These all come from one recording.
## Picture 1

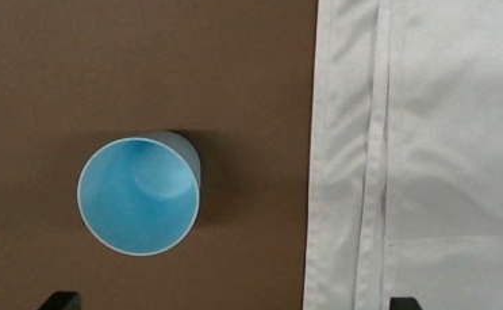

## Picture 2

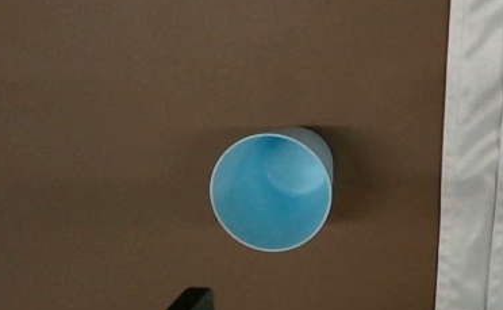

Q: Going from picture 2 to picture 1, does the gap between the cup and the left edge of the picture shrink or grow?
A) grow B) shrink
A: B)
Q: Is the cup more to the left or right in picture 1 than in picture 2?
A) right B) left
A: B)
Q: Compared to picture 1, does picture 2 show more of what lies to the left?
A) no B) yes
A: B)
